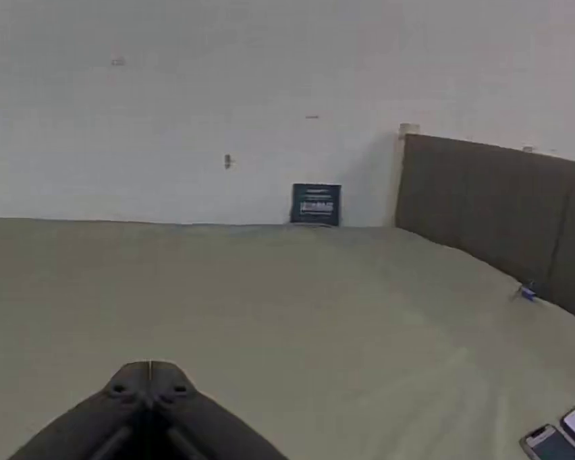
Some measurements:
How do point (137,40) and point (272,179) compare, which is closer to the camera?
point (137,40)
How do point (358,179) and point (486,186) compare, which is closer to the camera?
point (486,186)
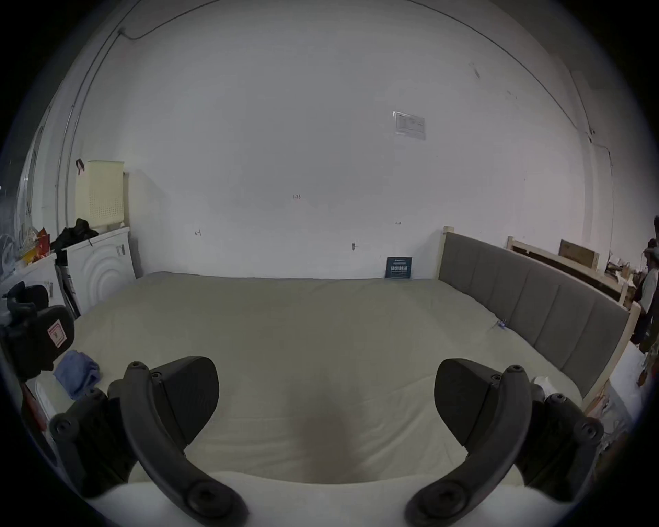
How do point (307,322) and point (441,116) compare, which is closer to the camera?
point (307,322)
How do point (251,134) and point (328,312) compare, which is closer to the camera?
point (328,312)
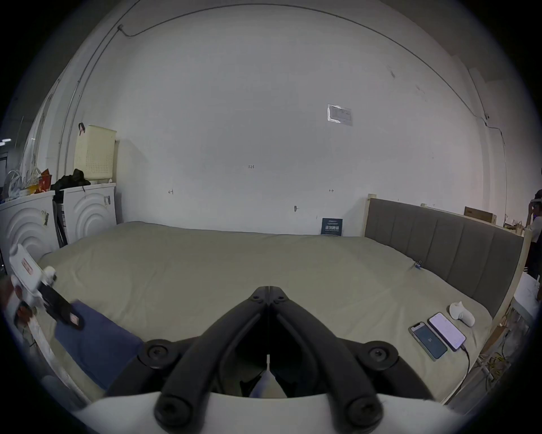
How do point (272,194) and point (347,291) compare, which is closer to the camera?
point (347,291)
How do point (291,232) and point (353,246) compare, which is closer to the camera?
point (353,246)
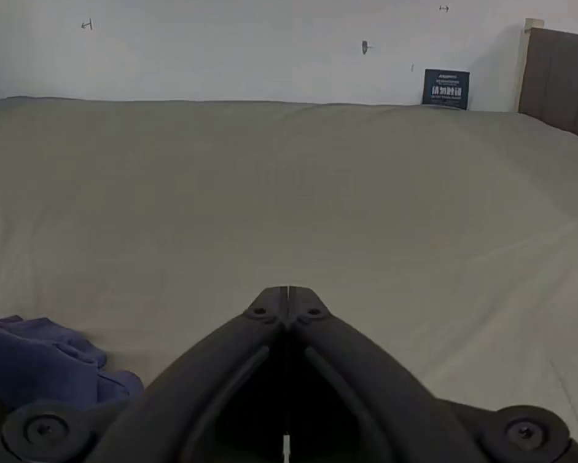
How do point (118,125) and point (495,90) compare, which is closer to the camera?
point (118,125)
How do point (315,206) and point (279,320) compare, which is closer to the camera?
point (279,320)
